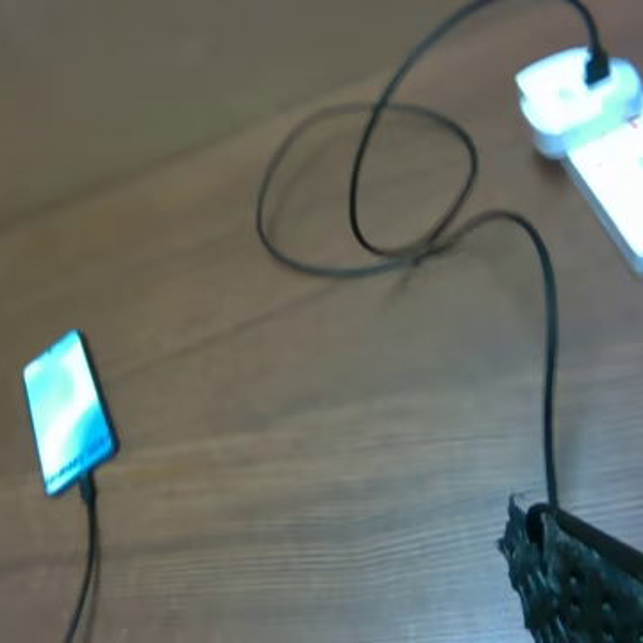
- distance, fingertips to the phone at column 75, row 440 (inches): 17.2
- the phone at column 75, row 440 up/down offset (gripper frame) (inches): 9.2 down
